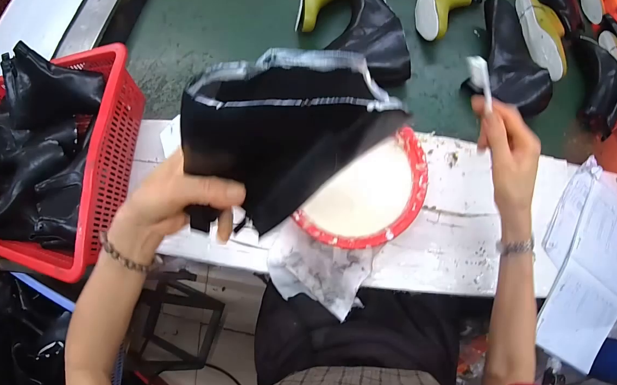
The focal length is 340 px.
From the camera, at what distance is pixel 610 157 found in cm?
48.2

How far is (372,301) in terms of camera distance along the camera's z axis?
20.38 inches

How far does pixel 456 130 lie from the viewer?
0.529 m

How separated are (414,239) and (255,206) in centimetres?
27.7

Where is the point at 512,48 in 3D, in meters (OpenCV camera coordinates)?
(0.390, -0.276, 0.509)

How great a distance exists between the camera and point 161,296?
1.212 metres

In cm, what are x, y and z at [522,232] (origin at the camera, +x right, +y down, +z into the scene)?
(25.0, 4.7, 33.0)

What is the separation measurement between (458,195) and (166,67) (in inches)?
24.30

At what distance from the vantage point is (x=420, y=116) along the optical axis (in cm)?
54.5

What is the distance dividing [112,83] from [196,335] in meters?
1.076

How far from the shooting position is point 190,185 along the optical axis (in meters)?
0.255

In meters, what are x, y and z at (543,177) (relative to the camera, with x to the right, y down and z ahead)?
(0.399, -0.026, 0.465)

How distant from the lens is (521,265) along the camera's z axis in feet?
1.088

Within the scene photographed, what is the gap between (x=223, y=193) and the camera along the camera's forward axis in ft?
0.857

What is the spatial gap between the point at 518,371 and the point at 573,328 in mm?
216

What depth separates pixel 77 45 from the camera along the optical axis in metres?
0.642

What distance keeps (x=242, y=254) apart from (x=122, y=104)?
1.029 ft
